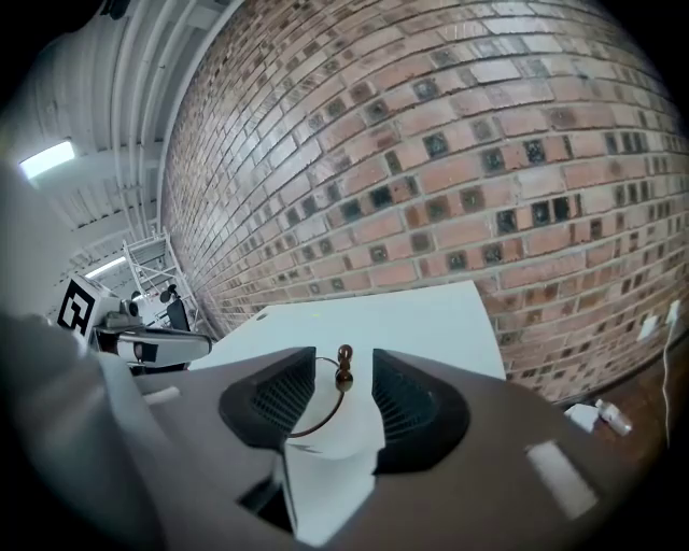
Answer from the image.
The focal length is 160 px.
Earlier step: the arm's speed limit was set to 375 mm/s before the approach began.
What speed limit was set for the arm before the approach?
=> 375 mm/s
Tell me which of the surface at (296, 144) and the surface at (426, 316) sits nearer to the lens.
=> the surface at (426, 316)
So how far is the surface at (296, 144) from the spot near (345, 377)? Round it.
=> 51 cm
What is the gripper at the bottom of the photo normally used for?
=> It is used for grasping and holding objects.
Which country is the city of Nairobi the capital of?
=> Nairobi is the capital of Kenya.
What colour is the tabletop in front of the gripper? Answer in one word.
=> White
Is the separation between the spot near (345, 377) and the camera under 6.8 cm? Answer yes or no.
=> no
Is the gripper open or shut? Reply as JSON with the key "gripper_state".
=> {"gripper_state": "open"}
